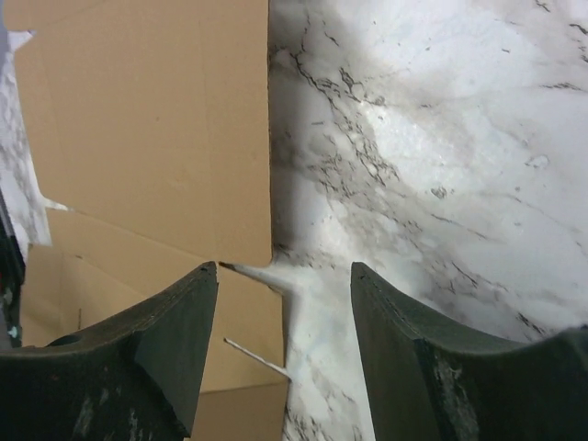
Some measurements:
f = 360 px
What is the fingertip distance to the cardboard near (143, 92) in cm?
=> 19.1
